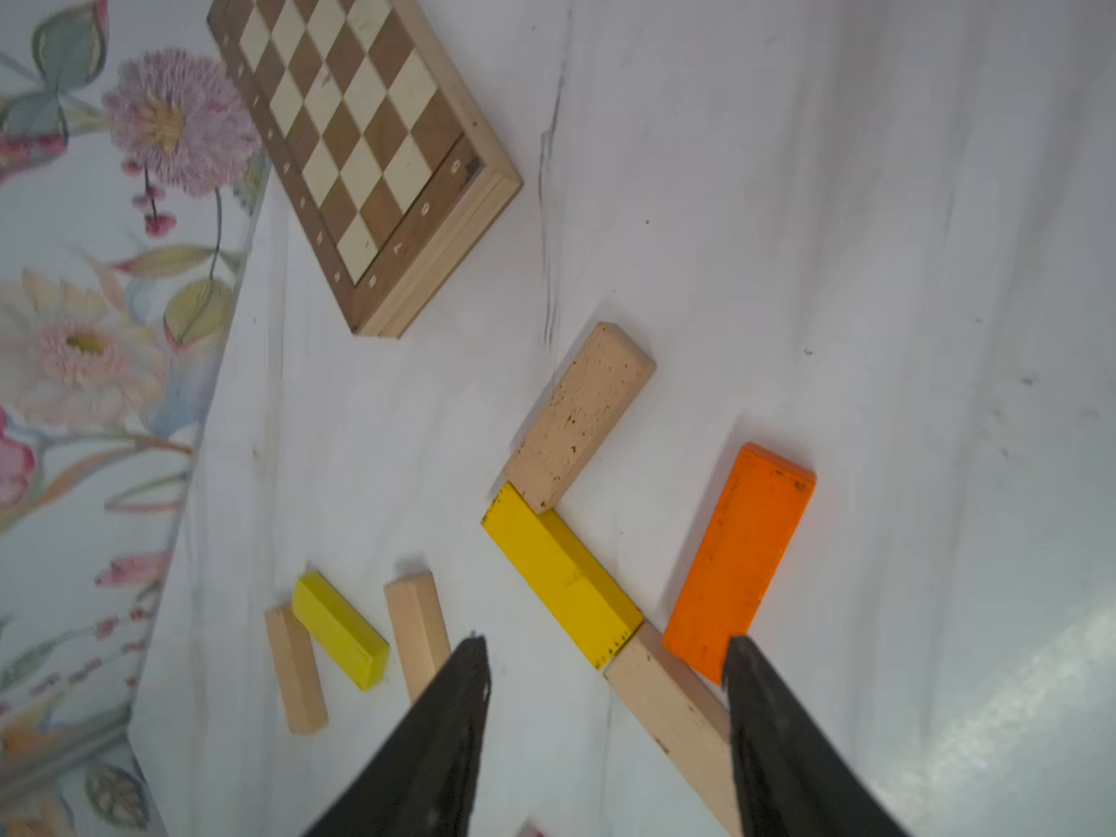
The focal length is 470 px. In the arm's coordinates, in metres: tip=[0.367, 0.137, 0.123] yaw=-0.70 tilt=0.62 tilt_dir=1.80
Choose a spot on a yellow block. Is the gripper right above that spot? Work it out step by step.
Yellow block: pixel (596, 614)
Spot straight below the gripper: (732, 516)
Offset right in the image ≈ -0.058 m
Offset up in the image ≈ -0.053 m
Image right, in the arm's axes = (cos(yaw), sin(yaw)) = (cos(-0.70), sin(-0.70)) = (0.765, -0.644)
Image up, in the arm's axes = (-sin(yaw), cos(yaw)) = (0.644, 0.765)
Move = offset right × image right + offset up × image up = -0.058 × (0.765, -0.644) + (-0.053) × (0.644, 0.765) = (-0.079, -0.003) m
Goal = tip + move = (0.367, 0.137) + (-0.079, -0.003) = (0.288, 0.134) m
Length of the move = √((-0.079)² + (-0.003)²) = 0.079 m
Lined up (within 0.02 m)? 0.079 ≥ 0.02, so no
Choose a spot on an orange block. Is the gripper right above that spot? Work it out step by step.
Orange block: pixel (768, 489)
Spot straight below the gripper: (732, 516)
Offset right in the image ≈ 0.013 m
Offset up in the image ≈ 0.011 m
Image right, in the arm's axes = (cos(yaw), sin(yaw)) = (cos(-0.70), sin(-0.70)) = (0.765, -0.644)
Image up, in the arm's axes = (-sin(yaw), cos(yaw)) = (0.644, 0.765)
Move = offset right × image right + offset up × image up = 0.013 × (0.765, -0.644) + 0.011 × (0.644, 0.765) = (0.017, 0.000) m
Goal = tip + move = (0.367, 0.137) + (0.017, 0.000) = (0.384, 0.137) m
Length of the move = √(0.017² + 0.000²) = 0.017 m
Lined up (within 0.02 m)? 0.017 < 0.02, so yes
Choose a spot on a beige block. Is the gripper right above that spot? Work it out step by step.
Beige block: pixel (610, 370)
Spot straight below the gripper: (732, 516)
Offset right in the image ≈ -0.053 m
Offset up in the image ≈ 0.051 m
Image right, in the arm's axes = (cos(yaw), sin(yaw)) = (cos(-0.70), sin(-0.70)) = (0.765, -0.644)
Image up, in the arm's axes = (-sin(yaw), cos(yaw)) = (0.644, 0.765)
Move = offset right × image right + offset up × image up = -0.053 × (0.765, -0.644) + 0.051 × (0.644, 0.765) = (-0.008, 0.073) m
Goal = tip + move = (0.367, 0.137) + (-0.008, 0.073) = (0.359, 0.210) m
Length of the move = √((-0.008)² + 0.073²) = 0.073 m
Lined up (within 0.02 m)? 0.073 ≥ 0.02, so no
